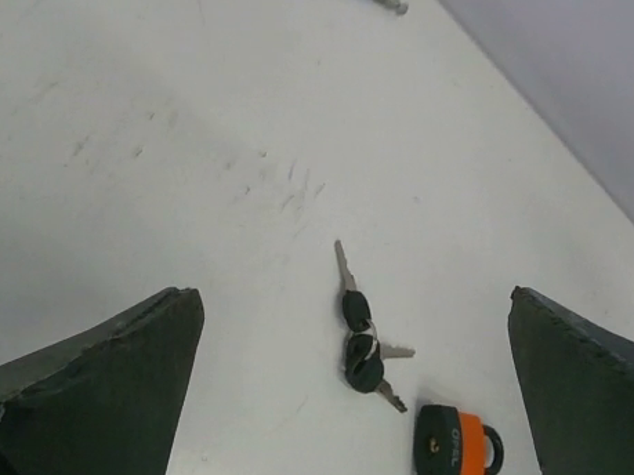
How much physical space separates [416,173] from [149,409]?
0.957 ft

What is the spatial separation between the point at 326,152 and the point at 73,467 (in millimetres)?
266

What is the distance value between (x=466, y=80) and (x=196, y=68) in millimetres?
237

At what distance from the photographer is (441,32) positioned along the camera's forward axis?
0.43 meters

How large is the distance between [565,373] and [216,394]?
19.0 centimetres

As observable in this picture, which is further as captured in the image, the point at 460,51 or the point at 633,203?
the point at 633,203

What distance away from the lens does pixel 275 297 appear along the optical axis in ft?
0.95

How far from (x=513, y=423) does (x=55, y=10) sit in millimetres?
370

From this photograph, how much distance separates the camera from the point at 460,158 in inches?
16.08

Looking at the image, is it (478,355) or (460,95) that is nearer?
(478,355)

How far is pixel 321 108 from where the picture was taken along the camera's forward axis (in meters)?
0.34

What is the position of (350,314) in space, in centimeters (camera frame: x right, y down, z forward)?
(1.9, 4.3, 30.4)

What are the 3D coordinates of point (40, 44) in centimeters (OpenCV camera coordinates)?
(-12.5, -8.8, 25.2)

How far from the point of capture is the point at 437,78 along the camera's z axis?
41.5 cm

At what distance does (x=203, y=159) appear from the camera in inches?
11.22

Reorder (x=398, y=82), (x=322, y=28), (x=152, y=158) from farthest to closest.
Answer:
(x=398, y=82), (x=322, y=28), (x=152, y=158)

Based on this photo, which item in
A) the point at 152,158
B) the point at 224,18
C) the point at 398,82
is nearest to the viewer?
the point at 152,158

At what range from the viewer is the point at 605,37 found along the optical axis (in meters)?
0.44

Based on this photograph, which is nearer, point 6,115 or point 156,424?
point 156,424

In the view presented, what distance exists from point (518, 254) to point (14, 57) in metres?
0.36

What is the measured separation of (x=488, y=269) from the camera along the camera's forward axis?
1.299 feet

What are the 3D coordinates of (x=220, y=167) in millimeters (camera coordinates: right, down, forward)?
(-50, -37, 289)

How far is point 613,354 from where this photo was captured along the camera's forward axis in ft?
0.30
